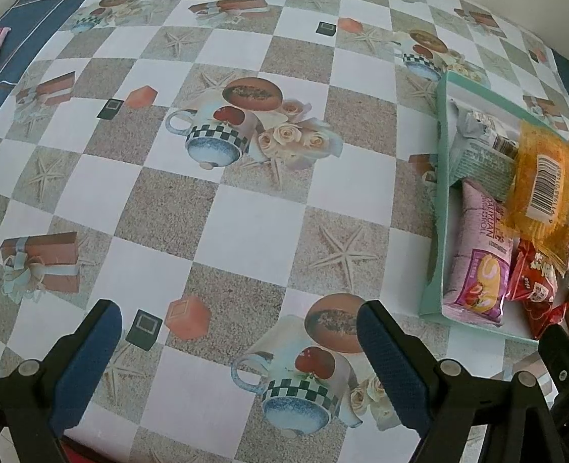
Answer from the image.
Comparing how far the point at <343, 295> and the point at <78, 395> are from the camera, the nearer is the point at <78, 395>.
The camera is separated from the bench located at <239, 225> by 22 centimeters.
For the point at <344, 428> versus the point at <393, 286>, closer to the camera is the point at <344, 428>.
